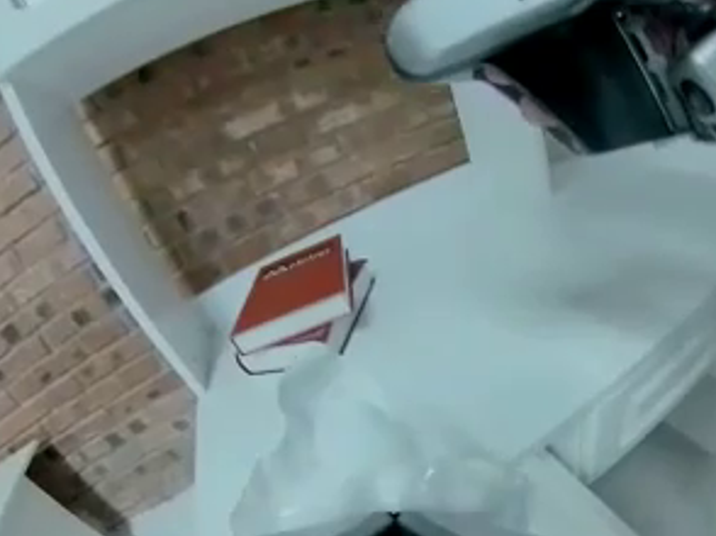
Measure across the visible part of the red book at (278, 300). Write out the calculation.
Actual size ≈ 16.1 cm
Endpoints: (238, 318), (348, 271)
Size in the image = √((348 - 238)² + (318 - 271)²) = 120 px
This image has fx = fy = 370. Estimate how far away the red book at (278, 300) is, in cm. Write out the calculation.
Distance = focal length · actual size / size in the image = 370 · 16.1 / 120 = 49.6 cm
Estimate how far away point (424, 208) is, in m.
0.74
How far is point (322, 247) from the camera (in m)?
0.59
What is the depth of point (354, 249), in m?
0.68
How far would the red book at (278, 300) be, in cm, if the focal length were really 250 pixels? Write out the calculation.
Distance = focal length · actual size / size in the image = 250 · 16.1 / 120 = 33.5 cm
